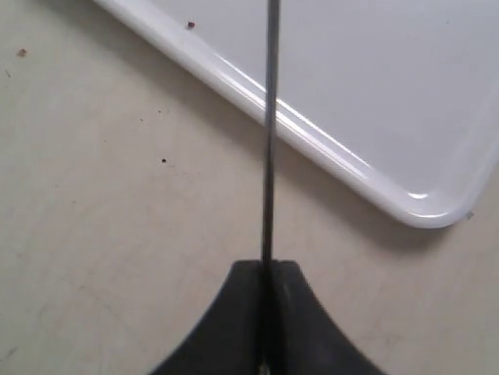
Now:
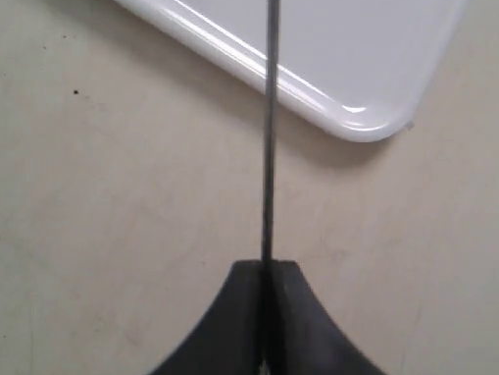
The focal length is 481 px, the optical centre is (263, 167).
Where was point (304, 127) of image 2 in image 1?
[367, 208]
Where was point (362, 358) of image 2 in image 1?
on the gripper
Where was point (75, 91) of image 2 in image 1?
[164, 160]
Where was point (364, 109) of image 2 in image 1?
[425, 196]
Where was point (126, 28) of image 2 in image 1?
[213, 107]
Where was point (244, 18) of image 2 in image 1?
[318, 103]
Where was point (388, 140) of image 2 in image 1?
[448, 229]
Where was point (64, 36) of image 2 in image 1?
[159, 110]
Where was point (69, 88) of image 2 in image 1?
[158, 157]
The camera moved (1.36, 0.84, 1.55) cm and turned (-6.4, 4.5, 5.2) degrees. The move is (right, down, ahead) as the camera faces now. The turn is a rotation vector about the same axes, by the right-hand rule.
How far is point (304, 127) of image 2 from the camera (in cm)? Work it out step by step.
Same point in image 1: (367, 208)
Lens distortion: small
With the camera's turn undone = (367, 208) rotated by (6.4, -4.5, -5.2) degrees = (329, 146)
Disparity in x = 329 − 304 = 25 px
Pixels from centre = 329 − 263 = 66 px
Depth = (focal length × move right − pixels from centre × move ahead) / disparity = (481 × 1.36 − 66 × 1.55) / 25 = (654.16 − 102.3) / 25 = 551.86 / 25 = 22.1 cm
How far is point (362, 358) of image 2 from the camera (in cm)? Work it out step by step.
Same point in image 1: it moves with the camera, so can't triangulate
Depth ≈ 7.7 cm
